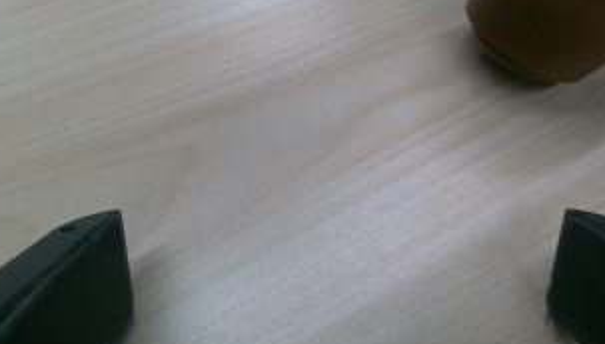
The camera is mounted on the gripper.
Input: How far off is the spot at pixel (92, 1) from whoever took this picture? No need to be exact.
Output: About 6 inches
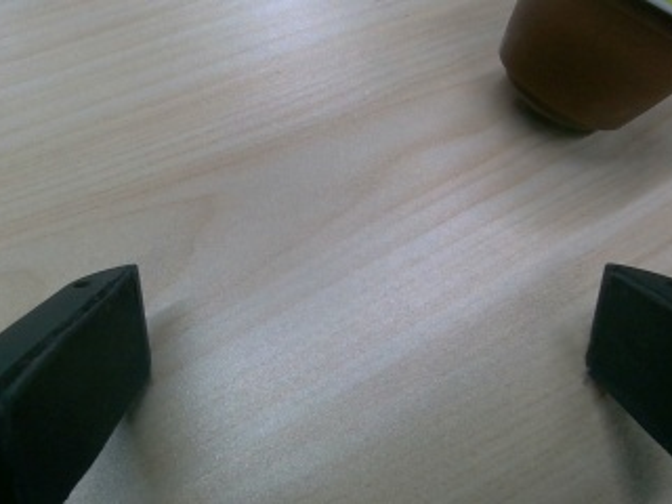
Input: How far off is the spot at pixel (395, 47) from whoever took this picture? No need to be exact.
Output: About 6 inches
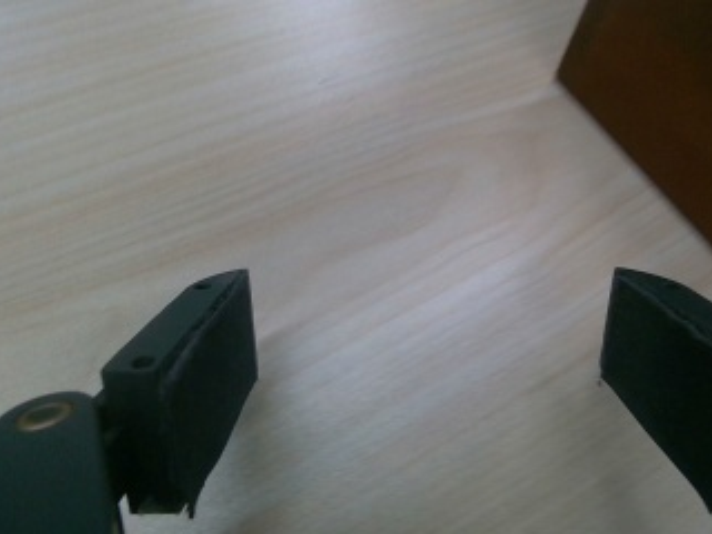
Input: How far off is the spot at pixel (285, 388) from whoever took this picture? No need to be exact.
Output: About 5 inches
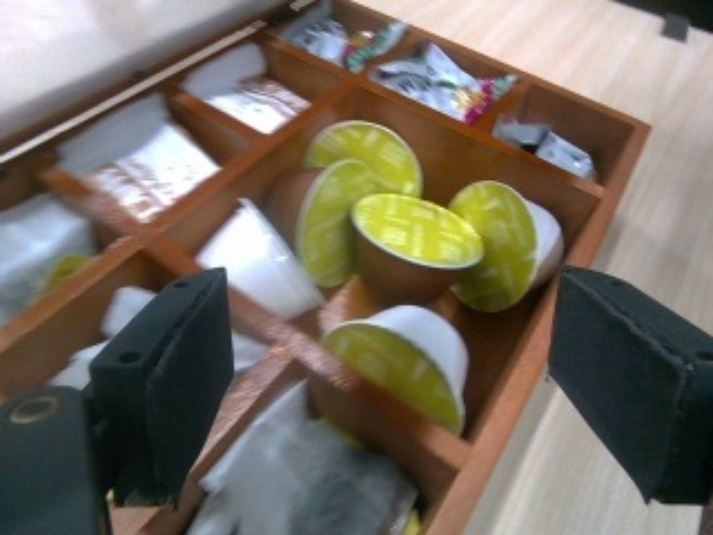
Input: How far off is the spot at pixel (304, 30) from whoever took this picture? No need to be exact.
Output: About 10 inches
